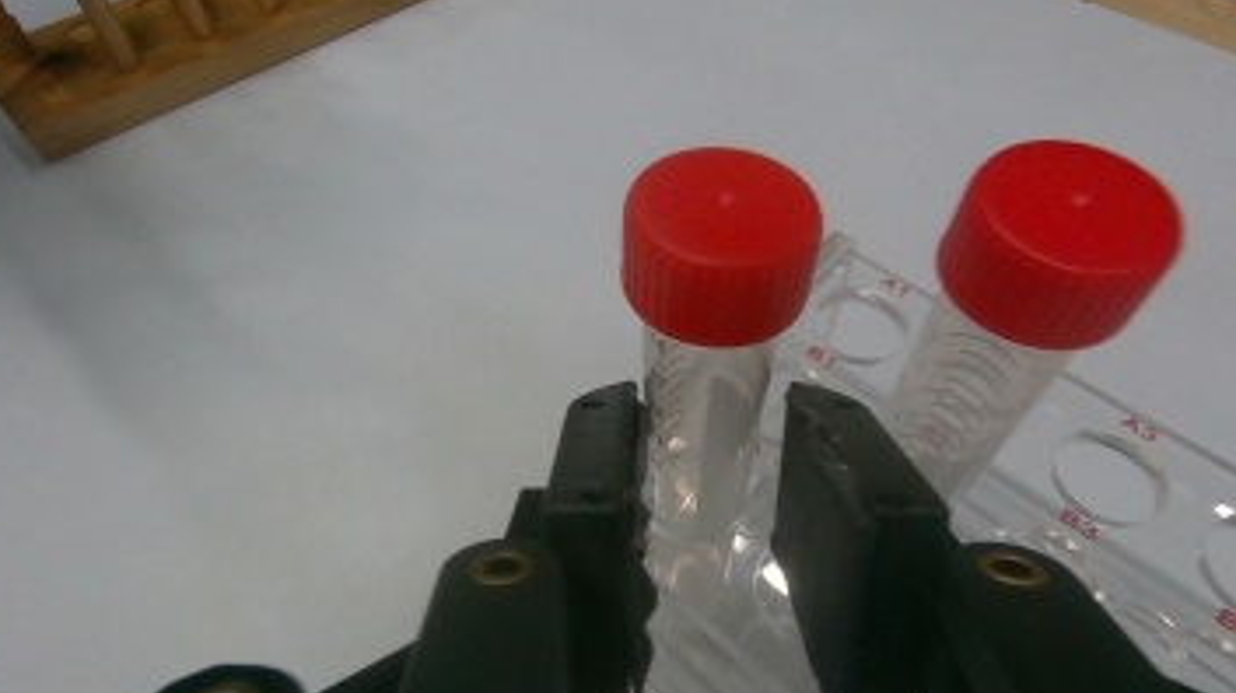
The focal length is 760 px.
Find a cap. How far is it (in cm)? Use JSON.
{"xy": [723, 215], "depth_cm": 7.2}
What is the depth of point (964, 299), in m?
0.08
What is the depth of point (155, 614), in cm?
18.3
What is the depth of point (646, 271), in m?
0.07
